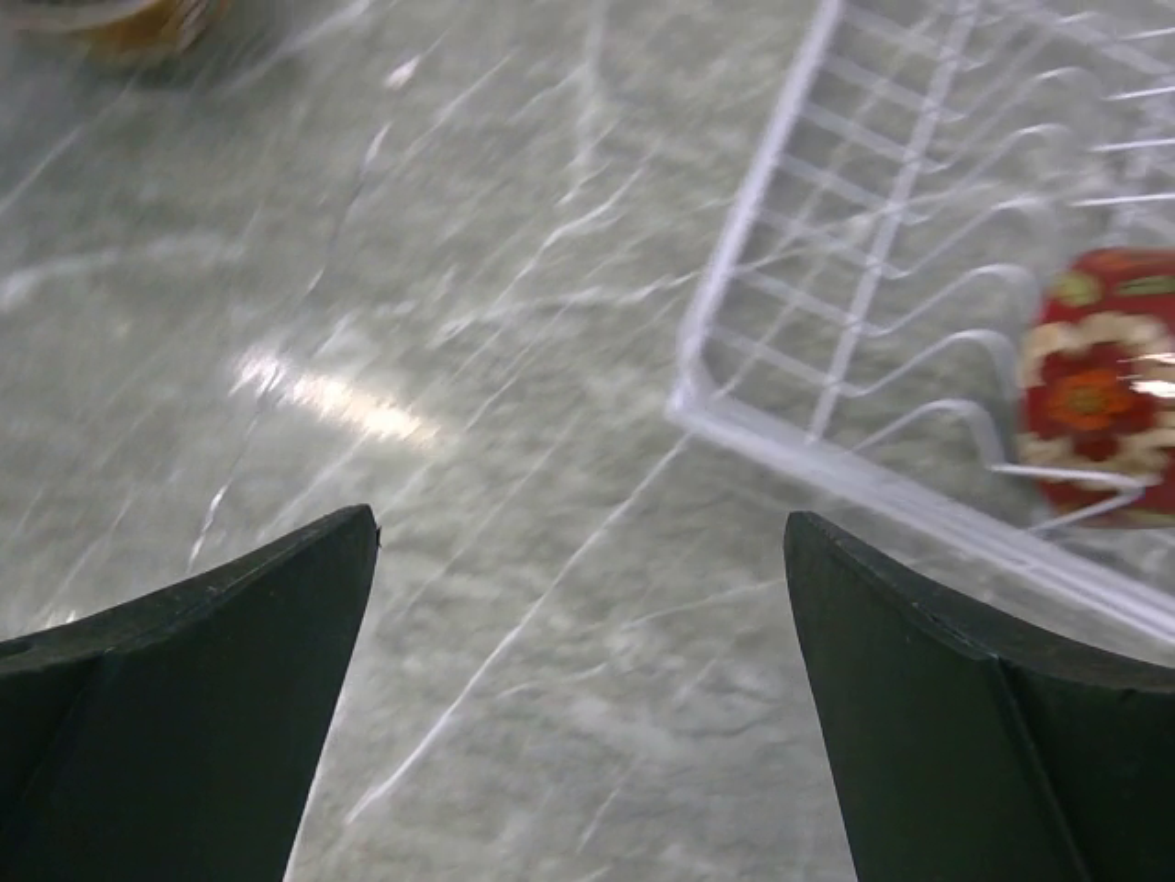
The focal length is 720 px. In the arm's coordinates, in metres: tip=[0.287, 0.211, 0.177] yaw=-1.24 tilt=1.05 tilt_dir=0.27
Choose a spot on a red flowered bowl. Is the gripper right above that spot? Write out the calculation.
Red flowered bowl: at (1098, 350)
Spot straight below the gripper: (554, 545)
Offset right in the image: about 0.190 m
Offset up in the image: about 0.066 m
Image right, in the arm's axes = (cos(yaw), sin(yaw)) = (cos(-1.24), sin(-1.24)) = (0.325, -0.946)
Image up, in the arm's axes = (-sin(yaw), cos(yaw)) = (0.946, 0.325)
Move = offset right * image right + offset up * image up = 0.190 * (0.325, -0.946) + 0.066 * (0.946, 0.325) = (0.124, -0.158) m
Target = tip + move = (0.287, 0.211) + (0.124, -0.158) = (0.411, 0.053) m
Length of the move = sqrt(0.124^2 + (-0.158)^2) = 0.201 m
Lined up (within 0.02 m)? 0.201 >= 0.02, so no
